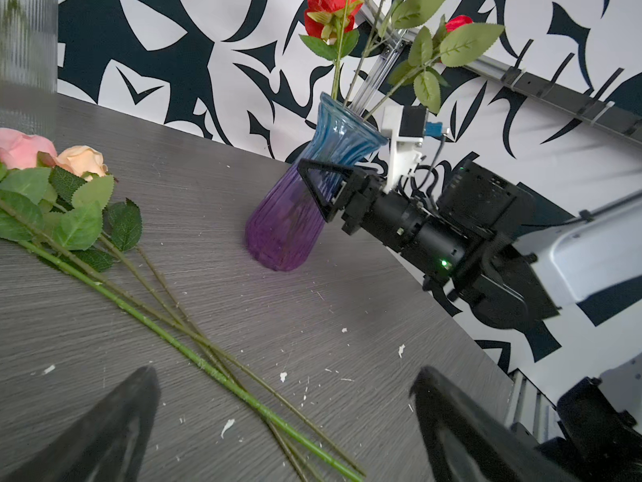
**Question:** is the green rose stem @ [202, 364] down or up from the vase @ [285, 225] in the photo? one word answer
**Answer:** Down.

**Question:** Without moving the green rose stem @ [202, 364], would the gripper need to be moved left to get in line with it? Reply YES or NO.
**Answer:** YES.

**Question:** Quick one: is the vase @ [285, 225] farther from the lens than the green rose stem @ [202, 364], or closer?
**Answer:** Farther.

